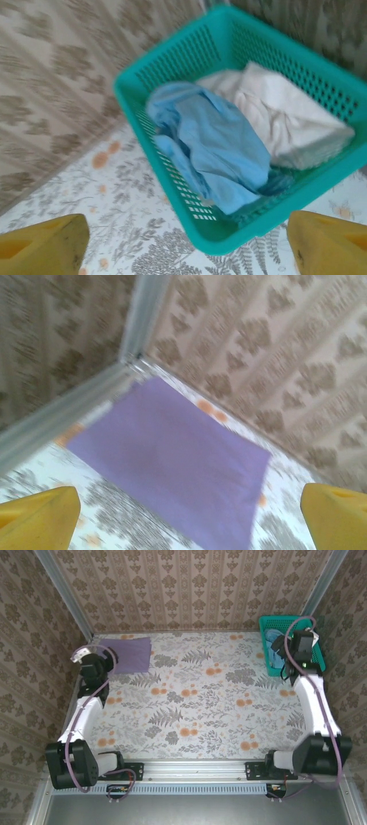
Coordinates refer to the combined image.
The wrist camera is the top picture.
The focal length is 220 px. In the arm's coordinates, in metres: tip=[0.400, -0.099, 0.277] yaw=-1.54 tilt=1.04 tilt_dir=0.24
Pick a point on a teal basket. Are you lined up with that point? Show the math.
Teal basket: at (172, 63)
Going straight down, the gripper lands at: (252, 258)
Error right in the image ≈ -0.087 m
Error up in the image ≈ 0.336 m
Image right, in the arm's axes = (cos(yaw), sin(yaw)) = (cos(-1.54), sin(-1.54)) = (0.031, -1.000)
Image up, in the arm's axes = (-sin(yaw), cos(yaw)) = (1.000, 0.031)
Move = error right × image right + error up × image up = -0.087 × (0.031, -1.000) + 0.336 × (1.000, 0.031) = (0.333, 0.097) m
Target = tip + move = (0.400, -0.099) + (0.333, 0.097) = (0.733, -0.002) m
Length of the move = √(0.333² + 0.097²) = 0.347 m
Lined up (within 0.02 m)? 0.347 ≥ 0.02, so no
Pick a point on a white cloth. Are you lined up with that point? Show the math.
White cloth: at (287, 120)
Going straight down, the gripper lands at: (252, 258)
Error right in the image ≈ 0.085 m
Error up in the image ≈ 0.174 m
Image right, in the arm's axes = (cos(yaw), sin(yaw)) = (cos(-1.54), sin(-1.54)) = (0.031, -1.000)
Image up, in the arm's axes = (-sin(yaw), cos(yaw)) = (1.000, 0.031)
Move = error right × image right + error up × image up = 0.085 × (0.031, -1.000) + 0.174 × (1.000, 0.031) = (0.177, -0.080) m
Target = tip + move = (0.400, -0.099) + (0.177, -0.080) = (0.577, -0.179) m
Length of the move = √(0.177² + (-0.080)²) = 0.194 m
Lined up (within 0.02 m)? 0.194 ≥ 0.02, so no
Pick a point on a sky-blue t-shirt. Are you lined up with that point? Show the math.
Sky-blue t-shirt: at (212, 143)
Going straight down, the gripper lands at: (252, 258)
Error right in the image ≈ -0.014 m
Error up in the image ≈ 0.116 m
Image right, in the arm's axes = (cos(yaw), sin(yaw)) = (cos(-1.54), sin(-1.54)) = (0.031, -1.000)
Image up, in the arm's axes = (-sin(yaw), cos(yaw)) = (1.000, 0.031)
Move = error right × image right + error up × image up = -0.014 × (0.031, -1.000) + 0.116 × (1.000, 0.031) = (0.116, 0.018) m
Target = tip + move = (0.400, -0.099) + (0.116, 0.018) = (0.516, -0.081) m
Length of the move = √(0.116² + 0.018²) = 0.117 m
Lined up (within 0.02 m)? 0.117 ≥ 0.02, so no
